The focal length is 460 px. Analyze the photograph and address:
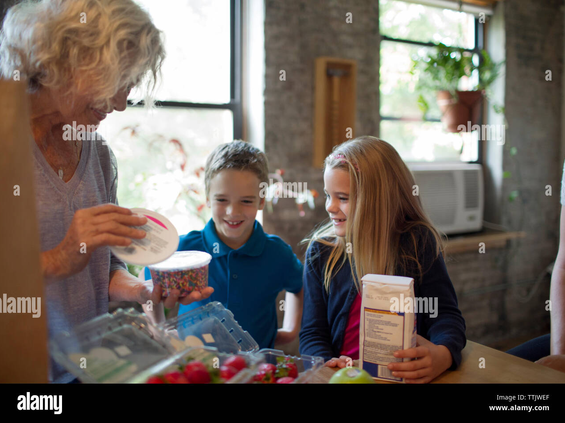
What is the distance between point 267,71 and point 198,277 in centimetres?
181

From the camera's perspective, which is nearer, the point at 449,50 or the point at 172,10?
the point at 172,10

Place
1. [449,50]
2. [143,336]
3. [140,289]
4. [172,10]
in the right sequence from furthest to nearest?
[449,50] → [172,10] → [140,289] → [143,336]

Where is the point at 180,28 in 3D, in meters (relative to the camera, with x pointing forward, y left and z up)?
(2.58, 0.58, 1.04)

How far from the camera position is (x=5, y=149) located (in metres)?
0.68

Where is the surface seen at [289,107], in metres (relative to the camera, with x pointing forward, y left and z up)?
(2.70, -0.04, 0.61)

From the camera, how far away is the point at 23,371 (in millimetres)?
701

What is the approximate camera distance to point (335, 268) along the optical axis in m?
1.52

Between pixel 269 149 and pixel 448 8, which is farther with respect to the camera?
pixel 448 8

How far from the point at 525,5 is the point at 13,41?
3877 mm

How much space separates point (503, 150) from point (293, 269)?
2651mm

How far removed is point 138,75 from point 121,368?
0.68m

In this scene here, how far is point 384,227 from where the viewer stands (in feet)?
4.79

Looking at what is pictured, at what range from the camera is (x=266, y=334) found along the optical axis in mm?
1697

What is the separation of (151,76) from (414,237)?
0.92m

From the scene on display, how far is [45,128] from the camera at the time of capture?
1.13m

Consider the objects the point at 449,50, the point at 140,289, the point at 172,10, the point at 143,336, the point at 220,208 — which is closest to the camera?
the point at 143,336

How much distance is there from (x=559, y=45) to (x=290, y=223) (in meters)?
2.96

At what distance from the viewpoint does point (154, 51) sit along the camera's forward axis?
110 cm

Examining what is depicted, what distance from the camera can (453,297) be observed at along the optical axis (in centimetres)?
136

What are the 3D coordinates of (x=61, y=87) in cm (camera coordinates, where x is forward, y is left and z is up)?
(102, 49, 28)

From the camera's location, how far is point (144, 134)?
2513 millimetres

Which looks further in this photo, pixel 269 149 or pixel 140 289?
pixel 269 149
